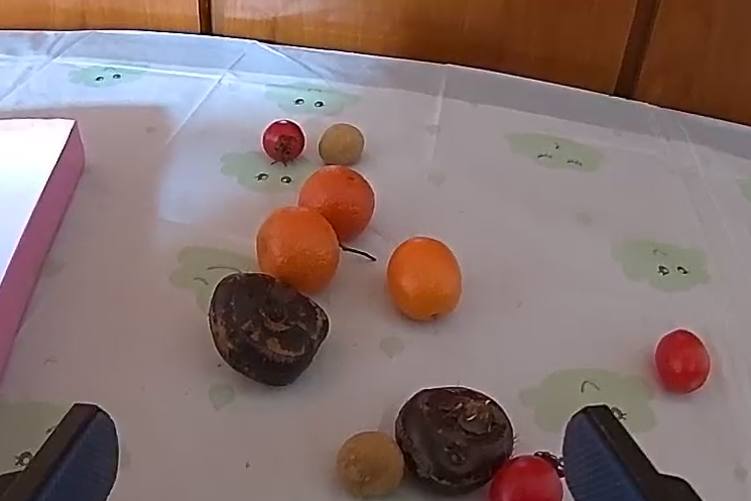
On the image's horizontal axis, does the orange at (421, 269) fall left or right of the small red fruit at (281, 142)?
right
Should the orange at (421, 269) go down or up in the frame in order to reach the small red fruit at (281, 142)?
up
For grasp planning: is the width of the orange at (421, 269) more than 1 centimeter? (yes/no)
yes
